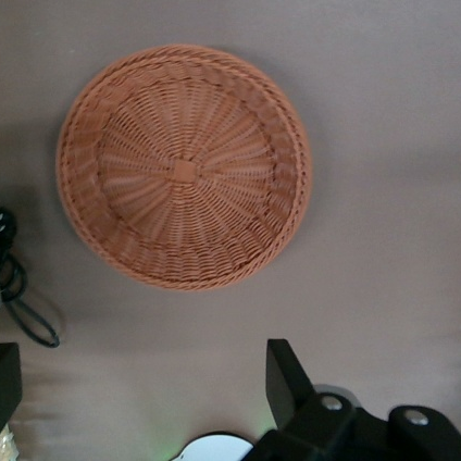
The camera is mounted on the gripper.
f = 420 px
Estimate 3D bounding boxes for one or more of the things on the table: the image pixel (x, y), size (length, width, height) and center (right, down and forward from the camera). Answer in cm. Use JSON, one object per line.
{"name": "brown wicker basket", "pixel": [182, 166], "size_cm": [28.1, 27.9, 6.2], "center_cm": [-5.6, -6.9, 50.1]}

